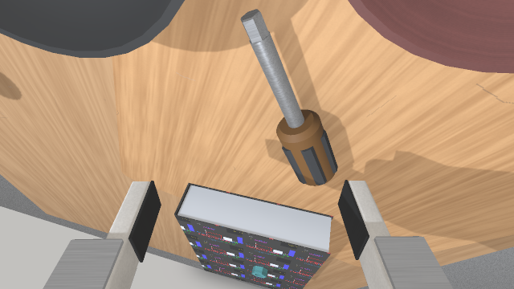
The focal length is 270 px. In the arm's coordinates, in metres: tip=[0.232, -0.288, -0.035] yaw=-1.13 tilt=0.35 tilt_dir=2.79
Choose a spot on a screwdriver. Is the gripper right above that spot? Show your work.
Screwdriver: pixel (299, 128)
Going straight down, the gripper lands at: (273, 110)
Offset right in the image ~ 0.017 m
Offset up in the image ~ 0.008 m (as if seen from straight overhead; perspective puts the point's pixel below the landing spot)
Image right, in the arm's axes = (cos(yaw), sin(yaw)) = (cos(-1.13), sin(-1.13)) = (0.427, -0.904)
Image up, in the arm's axes = (-sin(yaw), cos(yaw)) = (0.904, 0.427)
Move = offset right * image right + offset up * image up = 0.017 * (0.427, -0.904) + 0.008 * (0.904, 0.427) = (0.014, -0.012) m
Target = tip + move = (0.232, -0.288) + (0.014, -0.012) = (0.246, -0.300) m
Length of the move = sqrt(0.014**2 + (-0.012)**2) = 0.018 m
Lined up (within 0.02 m)? 0.018 < 0.02, so yes
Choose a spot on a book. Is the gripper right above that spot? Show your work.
Book: pixel (254, 237)
Going straight down, the gripper lands at: (273, 110)
Offset right in the image ~ -0.002 m
Offset up in the image ~ -0.129 m
Image right, in the arm's axes = (cos(yaw), sin(yaw)) = (cos(-1.13), sin(-1.13)) = (0.427, -0.904)
Image up, in the arm's axes = (-sin(yaw), cos(yaw)) = (0.904, 0.427)
Move = offset right * image right + offset up * image up = -0.002 * (0.427, -0.904) + (-0.129) * (0.904, 0.427) = (-0.117, -0.053) m
Target = tip + move = (0.232, -0.288) + (-0.117, -0.053) = (0.115, -0.341) m
Length of the move = sqrt((-0.117)**2 + (-0.053)**2) = 0.128 m
Lined up (within 0.02 m)? 0.128 >= 0.02, so no
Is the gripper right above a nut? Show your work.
Nut: pixel (259, 271)
Going straight down, the gripper lands at: (273, 110)
Offset right in the image ~ 0.007 m (as if seen from straight overhead; perspective puts the point's pixel left of the landing spot)
Offset up in the image ~ -0.226 m
Image right, in the arm's axes = (cos(yaw), sin(yaw)) = (cos(-1.13), sin(-1.13)) = (0.427, -0.904)
Image up, in the arm's axes = (-sin(yaw), cos(yaw)) = (0.904, 0.427)
Move = offset right * image right + offset up * image up = 0.007 * (0.427, -0.904) + (-0.226) * (0.904, 0.427) = (-0.201, -0.103) m
Target = tip + move = (0.232, -0.288) + (-0.201, -0.103) = (0.031, -0.391) m
Length of the move = sqrt((-0.201)**2 + (-0.103)**2) = 0.226 m
Lined up (within 0.02 m)? 0.226 >= 0.02, so no
